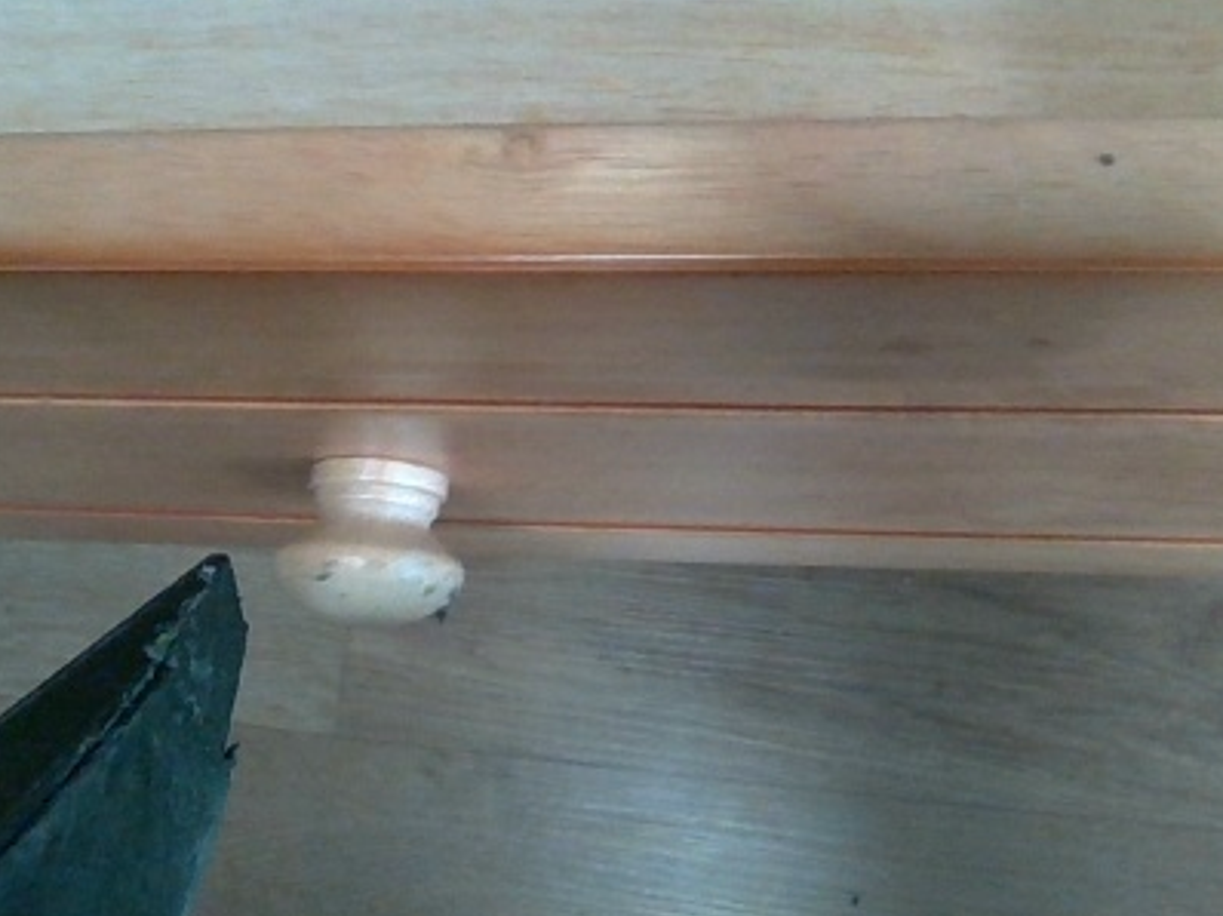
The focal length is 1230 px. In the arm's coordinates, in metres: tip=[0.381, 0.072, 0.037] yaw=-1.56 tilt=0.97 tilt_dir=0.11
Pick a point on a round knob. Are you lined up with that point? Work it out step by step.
Round knob: at (370, 567)
Spot straight below the gripper: (792, 818)
Offset right in the picture ≈ -0.049 m
Offset up in the picture ≈ 0.015 m
Picture right, in the arm's axes = (cos(yaw), sin(yaw)) = (cos(-1.56), sin(-1.56)) = (0.011, -1.000)
Picture up, in the arm's axes = (-sin(yaw), cos(yaw)) = (1.000, 0.011)
Move = offset right × picture right + offset up × picture up = -0.049 × (0.011, -1.000) + 0.015 × (1.000, 0.011) = (0.014, 0.049) m
New position = tip + move = (0.381, 0.072) + (0.014, 0.049) = (0.395, 0.121) m
Length of the move = √(0.014² + 0.049²) = 0.051 m
Lined up (within 0.02 m)? 0.051 ≥ 0.02, so no
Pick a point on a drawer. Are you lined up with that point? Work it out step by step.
Drawer: at (1034, 474)
Spot straight below the gripper: (792, 818)
Offset right in the picture ≈ 0.036 m
Offset up in the picture ≈ 0.025 m
Picture right, in the arm's axes = (cos(yaw), sin(yaw)) = (cos(-1.56), sin(-1.56)) = (0.011, -1.000)
Picture up, in the arm's axes = (-sin(yaw), cos(yaw)) = (1.000, 0.011)
Move = offset right × picture right + offset up × picture up = 0.036 × (0.011, -1.000) + 0.025 × (1.000, 0.011) = (0.025, -0.036) m
New position = tip + move = (0.381, 0.072) + (0.025, -0.036) = (0.406, 0.036) m
Length of the move = √(0.025² + (-0.036)²) = 0.044 m
Lined up (within 0.02 m)? 0.044 ≥ 0.02, so no
